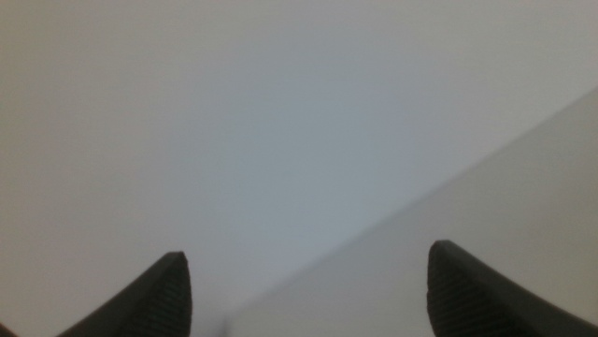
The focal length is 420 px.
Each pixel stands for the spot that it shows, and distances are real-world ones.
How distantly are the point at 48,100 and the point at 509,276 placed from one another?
57.3cm

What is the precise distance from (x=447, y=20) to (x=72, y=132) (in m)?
0.52

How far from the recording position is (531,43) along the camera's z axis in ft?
2.05

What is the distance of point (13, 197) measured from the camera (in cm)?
54.1

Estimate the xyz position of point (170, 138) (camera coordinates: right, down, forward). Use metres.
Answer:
(-0.169, -0.040, 0.560)

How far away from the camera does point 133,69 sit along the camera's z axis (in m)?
0.52

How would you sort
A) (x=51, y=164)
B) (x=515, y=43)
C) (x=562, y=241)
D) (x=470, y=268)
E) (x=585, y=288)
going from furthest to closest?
(x=515, y=43), (x=51, y=164), (x=562, y=241), (x=585, y=288), (x=470, y=268)

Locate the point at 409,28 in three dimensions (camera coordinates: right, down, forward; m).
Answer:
(0.154, -0.194, 0.587)

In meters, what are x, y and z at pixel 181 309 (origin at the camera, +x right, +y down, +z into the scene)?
(-0.030, 0.036, 0.109)

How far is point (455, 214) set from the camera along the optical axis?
2.002 ft

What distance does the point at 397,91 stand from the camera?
24.28 inches

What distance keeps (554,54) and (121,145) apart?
0.63 m

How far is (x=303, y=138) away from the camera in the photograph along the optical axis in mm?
611

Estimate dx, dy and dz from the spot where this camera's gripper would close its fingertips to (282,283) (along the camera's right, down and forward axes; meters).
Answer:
(-0.030, 0.153, 0.563)

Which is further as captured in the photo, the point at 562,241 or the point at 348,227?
the point at 348,227

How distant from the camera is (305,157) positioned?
62.0 cm

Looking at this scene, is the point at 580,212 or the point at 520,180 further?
the point at 520,180

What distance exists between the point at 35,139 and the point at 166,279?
0.52m

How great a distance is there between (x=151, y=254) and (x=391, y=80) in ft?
1.40

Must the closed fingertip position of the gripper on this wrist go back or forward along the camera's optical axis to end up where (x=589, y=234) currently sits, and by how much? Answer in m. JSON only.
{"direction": "forward", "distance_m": 0.341}

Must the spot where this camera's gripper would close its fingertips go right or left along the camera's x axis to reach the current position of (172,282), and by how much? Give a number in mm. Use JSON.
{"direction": "left", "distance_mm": 35}

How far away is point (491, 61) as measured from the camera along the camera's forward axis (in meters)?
0.62

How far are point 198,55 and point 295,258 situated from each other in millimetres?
339

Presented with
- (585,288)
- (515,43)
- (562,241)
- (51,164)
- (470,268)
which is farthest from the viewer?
(515,43)

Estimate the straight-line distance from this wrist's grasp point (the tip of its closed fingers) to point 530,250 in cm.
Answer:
45.7

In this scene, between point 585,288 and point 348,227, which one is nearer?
point 585,288

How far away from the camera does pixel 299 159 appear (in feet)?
2.03
